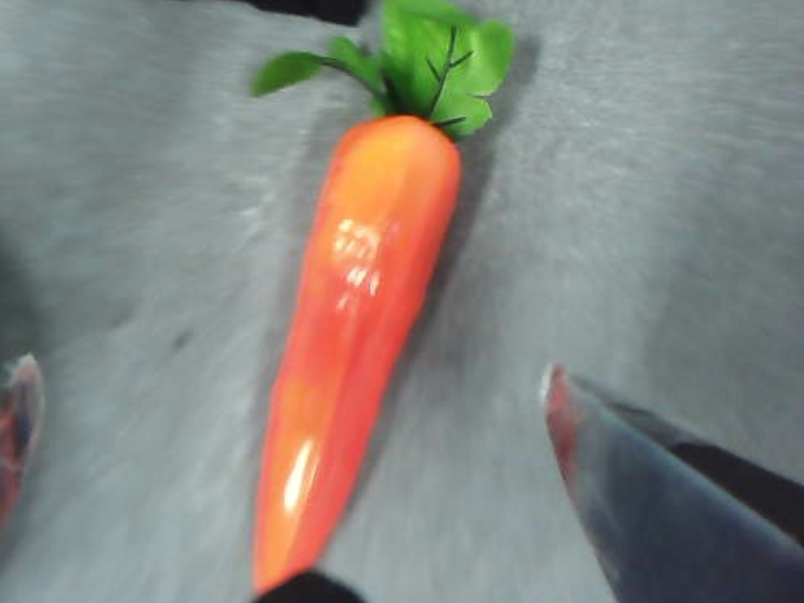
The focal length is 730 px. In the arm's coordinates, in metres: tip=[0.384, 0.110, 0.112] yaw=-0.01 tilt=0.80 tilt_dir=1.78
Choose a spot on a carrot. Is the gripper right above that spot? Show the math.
Carrot: pixel (387, 203)
Spot straight below the gripper: (352, 444)
Error right in the image ≈ 0.013 m
Error up in the image ≈ 0.063 m
Image right, in the arm's axes = (cos(yaw), sin(yaw)) = (cos(-0.01), sin(-0.01)) = (1.000, -0.010)
Image up, in the arm's axes = (-sin(yaw), cos(yaw)) = (0.010, 1.000)
Move = error right × image right + error up × image up = 0.013 × (1.000, -0.010) + 0.063 × (0.010, 1.000) = (0.014, 0.063) m
New position = tip + move = (0.384, 0.110) + (0.014, 0.063) = (0.398, 0.173) m
Length of the move = √(0.014² + 0.063²) = 0.065 m
Lined up (within 0.02 m)? 0.065 ≥ 0.02, so no
